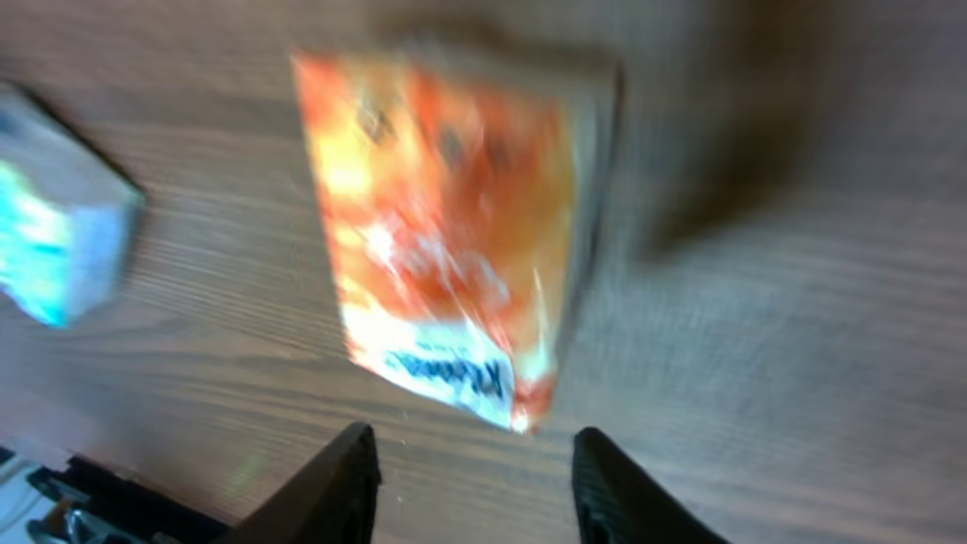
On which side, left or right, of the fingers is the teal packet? left
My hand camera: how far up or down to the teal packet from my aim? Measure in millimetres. up 29 mm
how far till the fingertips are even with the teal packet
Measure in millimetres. approx. 66 mm
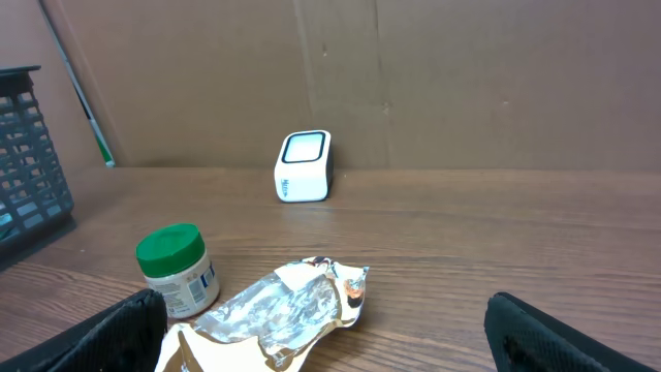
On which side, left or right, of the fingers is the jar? left
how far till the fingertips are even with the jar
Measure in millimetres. approx. 199 mm
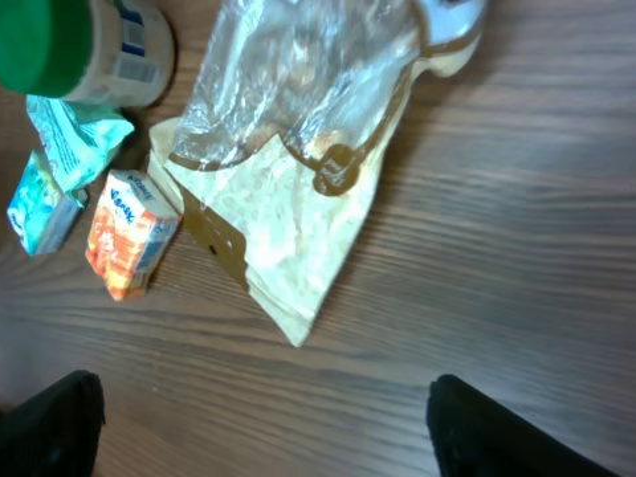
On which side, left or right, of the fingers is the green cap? left
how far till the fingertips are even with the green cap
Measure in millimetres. approx. 153 mm
